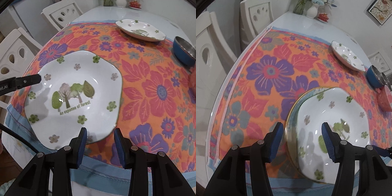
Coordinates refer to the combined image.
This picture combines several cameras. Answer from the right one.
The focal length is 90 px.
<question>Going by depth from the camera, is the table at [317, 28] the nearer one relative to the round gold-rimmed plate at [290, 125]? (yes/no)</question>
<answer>No.</answer>
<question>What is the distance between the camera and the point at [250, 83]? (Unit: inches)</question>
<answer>7.0 inches.</answer>
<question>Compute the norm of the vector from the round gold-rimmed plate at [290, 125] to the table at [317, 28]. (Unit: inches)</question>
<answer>24.0 inches.</answer>
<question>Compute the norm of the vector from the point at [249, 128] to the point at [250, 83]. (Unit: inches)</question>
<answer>3.6 inches.</answer>
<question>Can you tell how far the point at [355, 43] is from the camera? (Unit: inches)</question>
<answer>24.2 inches.</answer>
